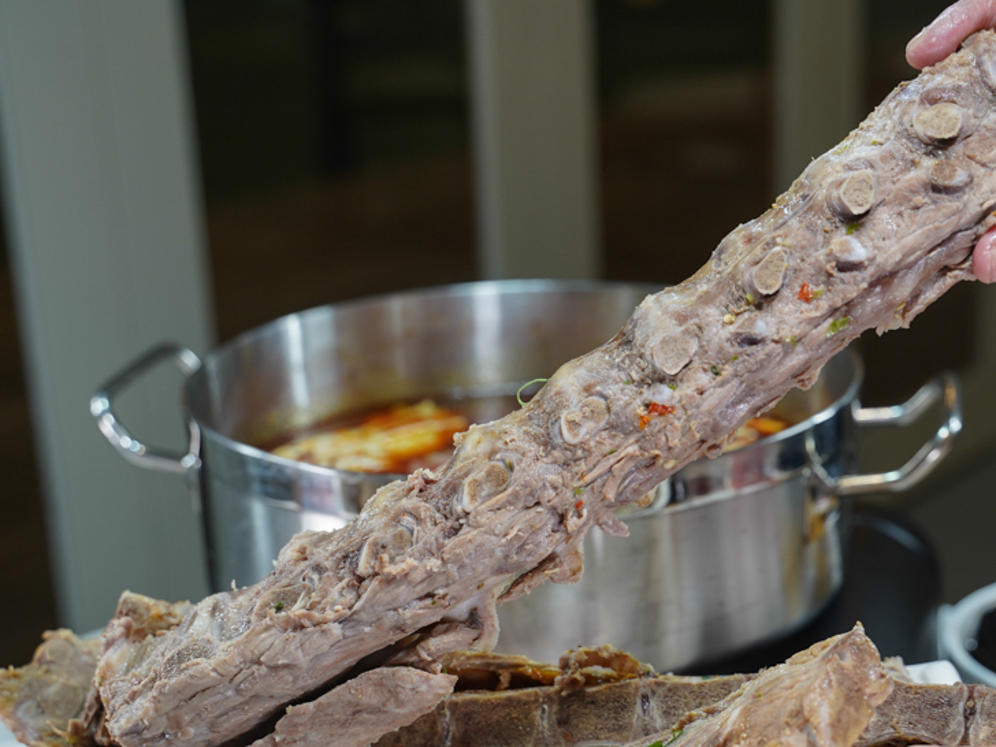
Tell me the distance between the spot at (530, 627) and the pot handle near (903, 417). Round it.
Roughly 21 centimeters.
For this image, determine the depth of the pot handle near (903, 417). Round it.
Roughly 87 centimeters.
The spot at (664, 381) is how far from the camera? Round it.
Roughly 63 centimeters.
